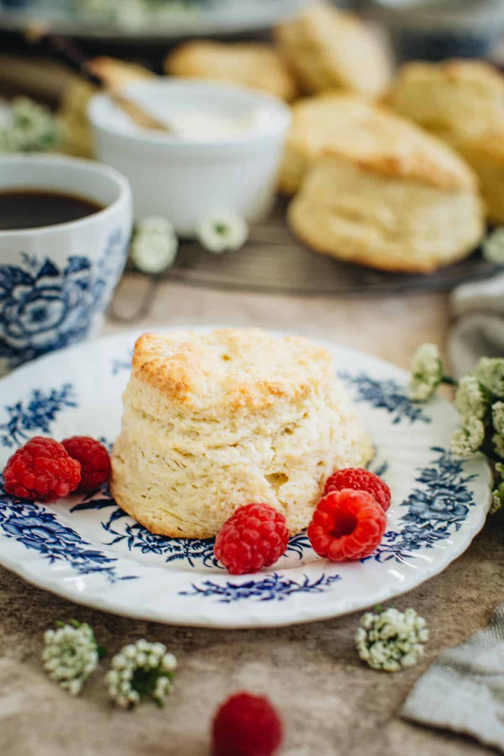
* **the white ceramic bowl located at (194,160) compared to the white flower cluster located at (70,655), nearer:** the white flower cluster
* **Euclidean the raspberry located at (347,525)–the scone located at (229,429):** 4.2cm
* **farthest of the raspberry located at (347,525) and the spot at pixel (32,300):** the spot at pixel (32,300)
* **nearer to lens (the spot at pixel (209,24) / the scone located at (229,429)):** the scone located at (229,429)
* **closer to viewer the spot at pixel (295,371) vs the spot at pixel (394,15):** the spot at pixel (295,371)
